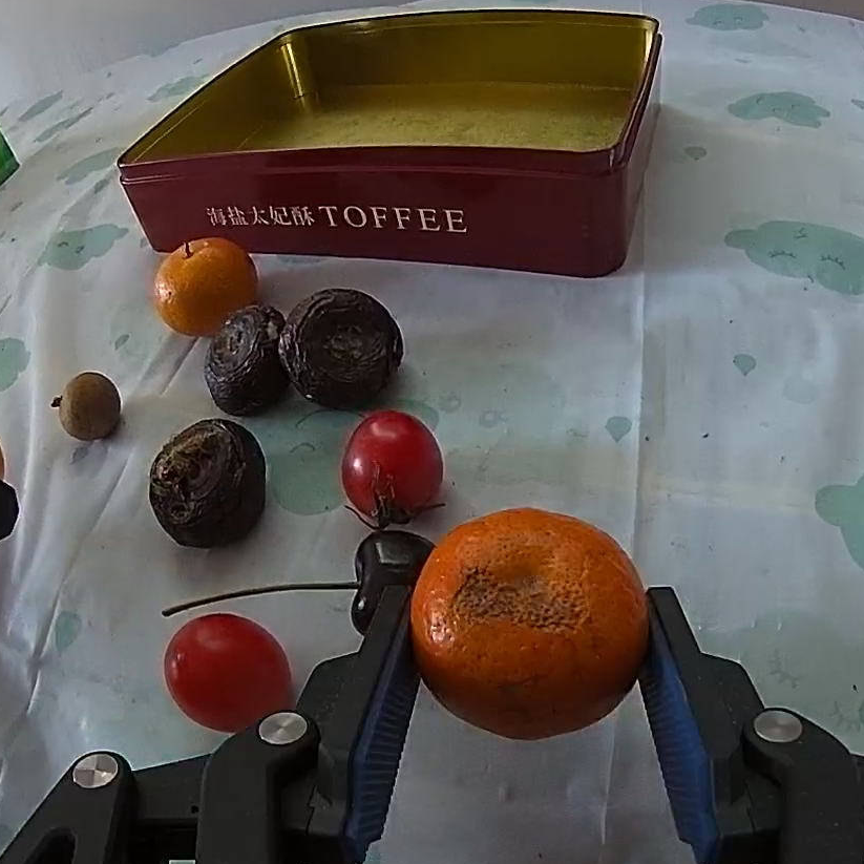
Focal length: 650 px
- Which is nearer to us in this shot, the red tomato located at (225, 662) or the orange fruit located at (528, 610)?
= orange fruit
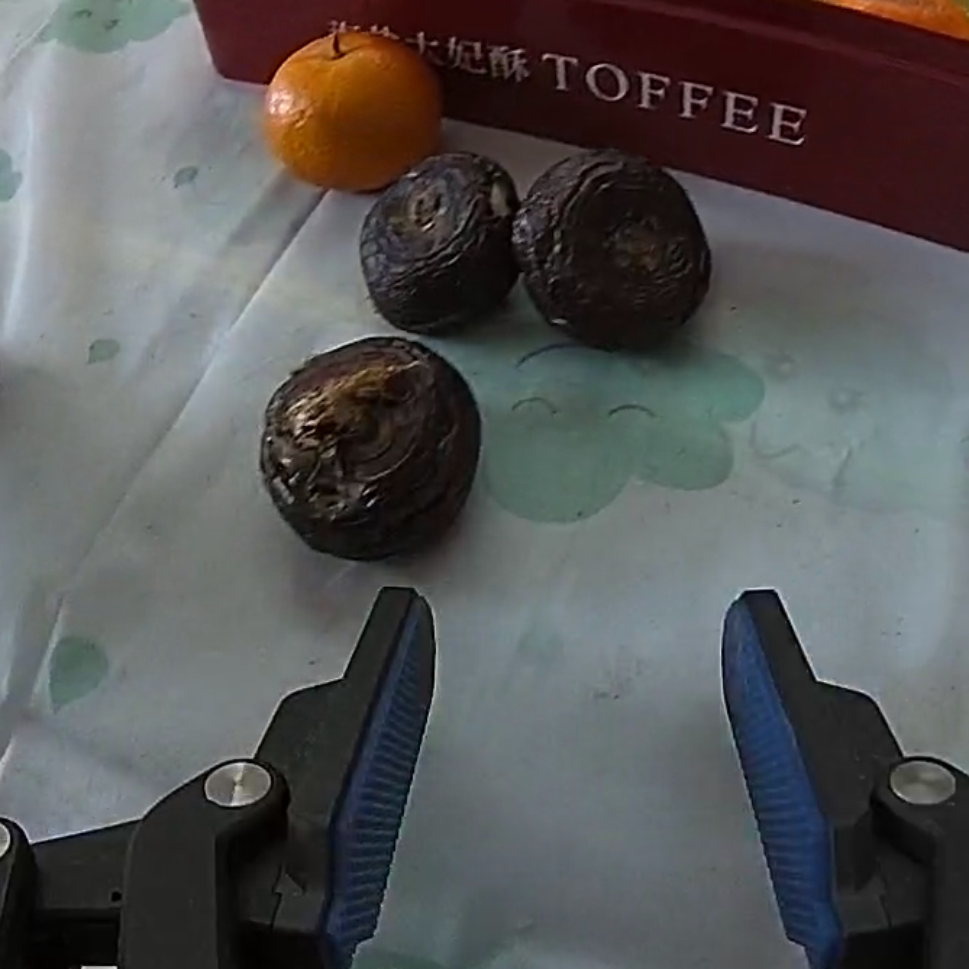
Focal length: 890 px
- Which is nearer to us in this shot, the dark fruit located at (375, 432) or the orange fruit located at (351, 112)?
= dark fruit
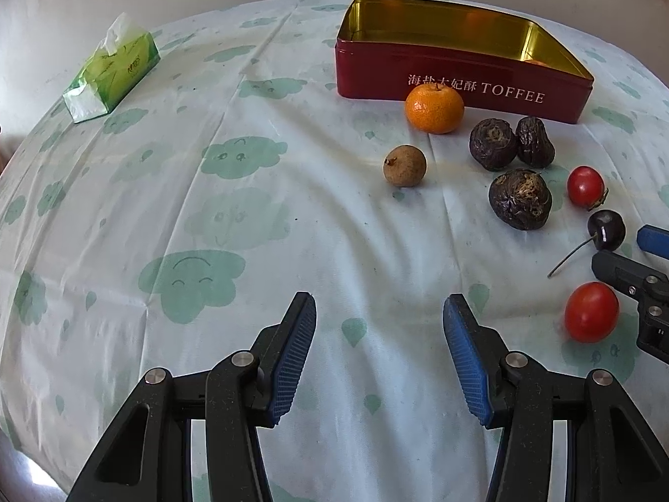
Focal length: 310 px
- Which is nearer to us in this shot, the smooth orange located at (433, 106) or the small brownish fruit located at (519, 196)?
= small brownish fruit
